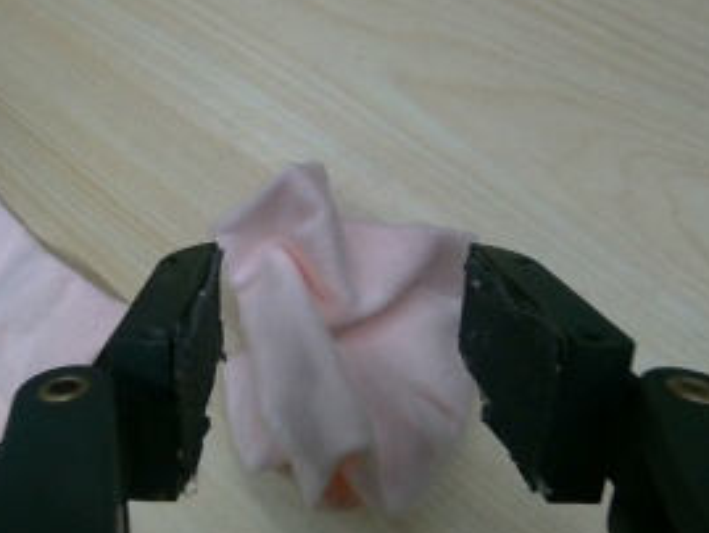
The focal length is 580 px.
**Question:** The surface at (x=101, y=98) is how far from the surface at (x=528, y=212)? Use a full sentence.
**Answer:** Measured point to point, the surface at (x=528, y=212) and the surface at (x=101, y=98) are 15.0 centimetres apart.

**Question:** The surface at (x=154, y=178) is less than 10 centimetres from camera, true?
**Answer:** no

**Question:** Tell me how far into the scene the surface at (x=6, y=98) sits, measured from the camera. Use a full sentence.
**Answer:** The z-distance from the camera to the surface at (x=6, y=98) is 19.6 centimetres.

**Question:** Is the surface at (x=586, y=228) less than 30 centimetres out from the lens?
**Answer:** yes

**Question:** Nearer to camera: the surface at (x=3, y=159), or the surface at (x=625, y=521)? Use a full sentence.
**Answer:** When the surface at (x=3, y=159) and the surface at (x=625, y=521) are compared by distance to the camera, the closer is the surface at (x=625, y=521).

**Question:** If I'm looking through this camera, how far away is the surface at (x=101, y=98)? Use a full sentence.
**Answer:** The estimated depth of the surface at (x=101, y=98) from the camera is 19.5 centimetres.

